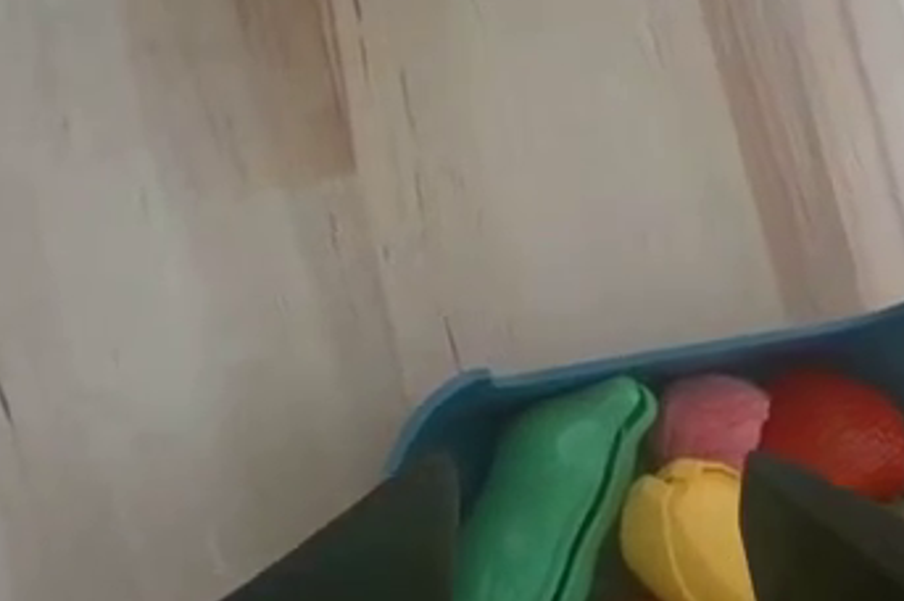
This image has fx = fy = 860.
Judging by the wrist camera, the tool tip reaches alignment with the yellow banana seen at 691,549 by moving down.
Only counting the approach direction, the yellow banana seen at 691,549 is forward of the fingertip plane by 2.3 inches.
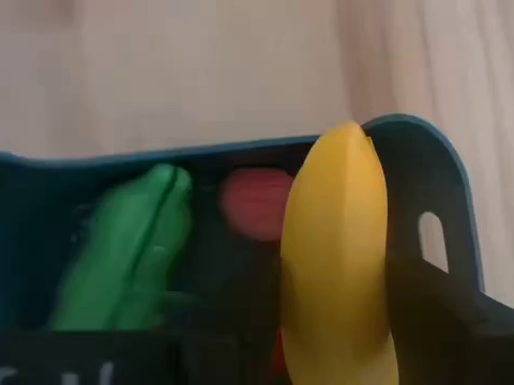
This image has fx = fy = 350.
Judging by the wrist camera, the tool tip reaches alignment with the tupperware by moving up.
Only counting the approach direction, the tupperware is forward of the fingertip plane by 1.1 inches.
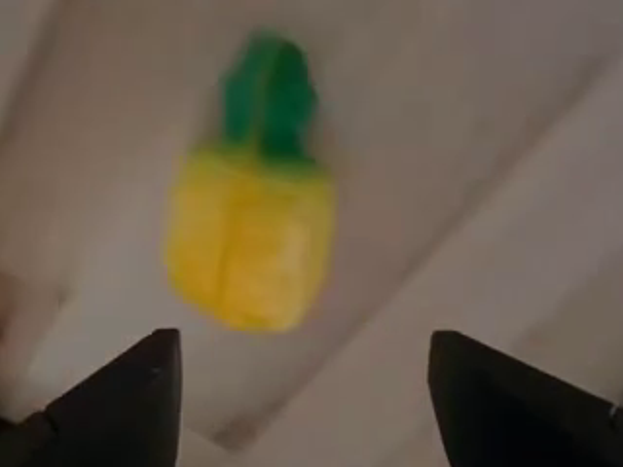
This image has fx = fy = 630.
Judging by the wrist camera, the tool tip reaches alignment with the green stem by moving up.
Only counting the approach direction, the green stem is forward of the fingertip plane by 2.8 inches.
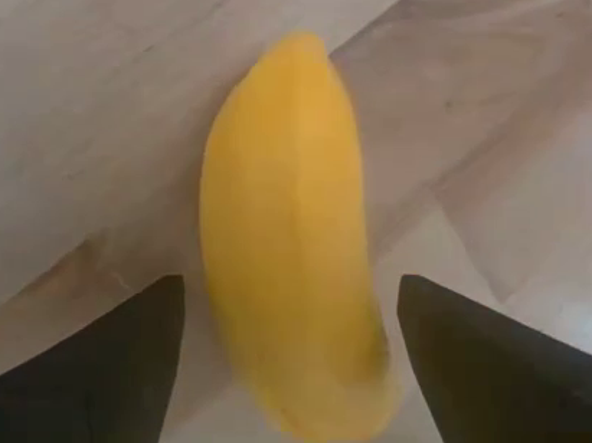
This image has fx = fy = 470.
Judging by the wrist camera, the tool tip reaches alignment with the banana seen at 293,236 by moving up.
